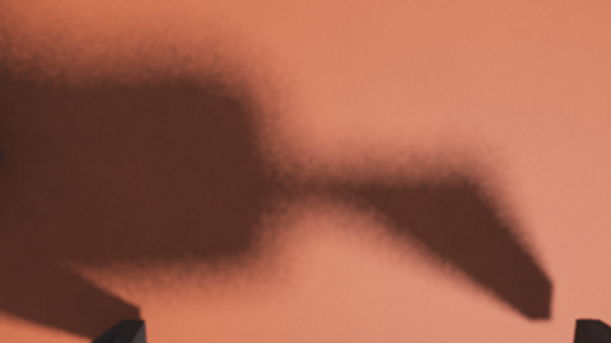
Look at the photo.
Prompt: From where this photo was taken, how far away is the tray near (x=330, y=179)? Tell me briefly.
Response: Maybe 13.0 centimetres.

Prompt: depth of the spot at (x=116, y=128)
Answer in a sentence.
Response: I'd estimate 12.6 centimetres.

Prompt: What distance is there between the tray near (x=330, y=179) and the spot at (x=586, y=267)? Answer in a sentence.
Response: I'd say 6.7 centimetres.

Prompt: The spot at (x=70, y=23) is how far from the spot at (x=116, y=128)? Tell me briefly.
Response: Looks like 2.3 centimetres.

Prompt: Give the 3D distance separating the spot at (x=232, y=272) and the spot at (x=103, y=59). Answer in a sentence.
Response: The distance is about 5.4 centimetres.

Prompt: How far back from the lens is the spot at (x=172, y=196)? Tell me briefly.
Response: 12.9 centimetres or so.

